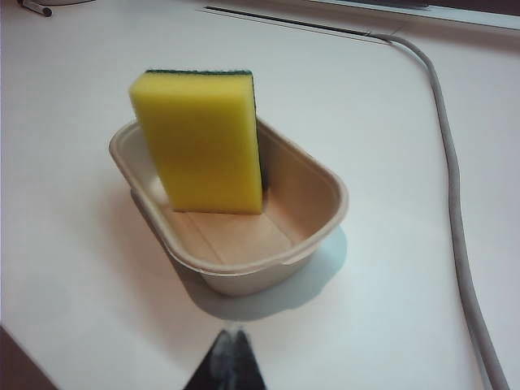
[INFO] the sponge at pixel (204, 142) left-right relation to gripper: Left.
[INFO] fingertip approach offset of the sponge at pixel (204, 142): 0.153 m.
